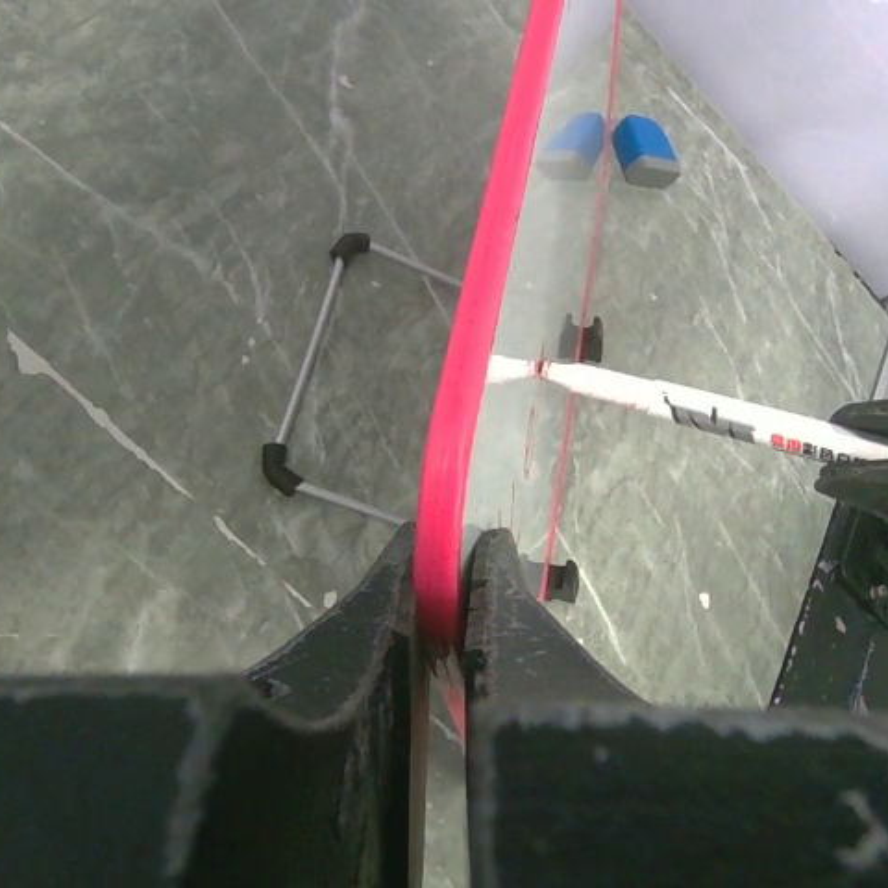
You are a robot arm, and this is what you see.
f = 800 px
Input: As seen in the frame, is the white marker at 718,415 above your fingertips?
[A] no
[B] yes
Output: [B]
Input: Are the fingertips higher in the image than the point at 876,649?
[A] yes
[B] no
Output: [A]
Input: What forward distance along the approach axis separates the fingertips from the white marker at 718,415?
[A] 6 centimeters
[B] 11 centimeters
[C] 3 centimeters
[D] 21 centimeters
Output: [A]
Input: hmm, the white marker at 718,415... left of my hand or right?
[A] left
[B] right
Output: [B]
